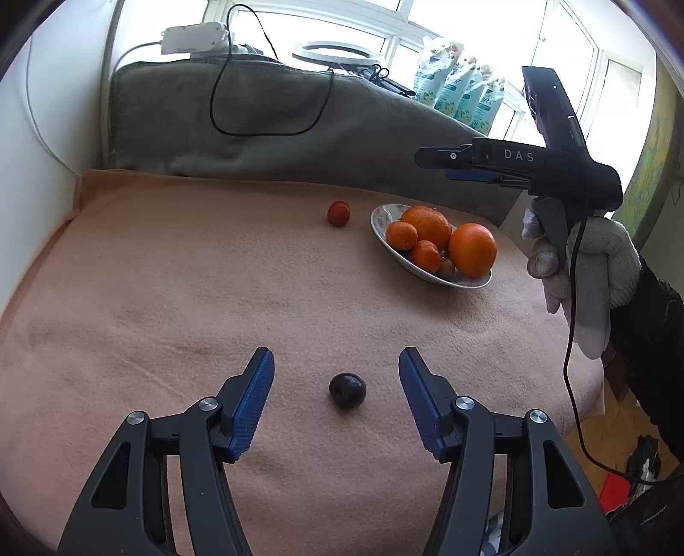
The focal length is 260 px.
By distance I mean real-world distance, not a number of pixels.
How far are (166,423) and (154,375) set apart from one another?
10.2cm

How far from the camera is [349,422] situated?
15.6 cm

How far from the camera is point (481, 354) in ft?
0.749

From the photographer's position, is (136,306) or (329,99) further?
(329,99)

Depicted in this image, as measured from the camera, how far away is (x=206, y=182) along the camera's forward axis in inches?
13.07

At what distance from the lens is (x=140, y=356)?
0.144 m

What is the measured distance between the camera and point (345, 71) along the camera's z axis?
45.6 centimetres

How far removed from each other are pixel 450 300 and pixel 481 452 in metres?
0.251

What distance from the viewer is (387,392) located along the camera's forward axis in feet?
0.590

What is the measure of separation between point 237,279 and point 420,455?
0.686 feet

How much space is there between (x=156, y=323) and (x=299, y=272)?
0.143 m

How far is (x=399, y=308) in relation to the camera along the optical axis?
25.5 centimetres

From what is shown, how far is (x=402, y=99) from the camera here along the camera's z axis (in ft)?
1.065

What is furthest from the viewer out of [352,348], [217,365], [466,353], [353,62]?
[353,62]

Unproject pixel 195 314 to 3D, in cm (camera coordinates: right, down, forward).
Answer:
(-11.4, 2.4, 18.8)

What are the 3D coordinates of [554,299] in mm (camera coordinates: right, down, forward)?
(193, 13, 174)

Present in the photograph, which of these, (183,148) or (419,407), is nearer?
(419,407)

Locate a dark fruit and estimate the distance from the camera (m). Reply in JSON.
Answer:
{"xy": [346, 389], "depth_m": 0.158}
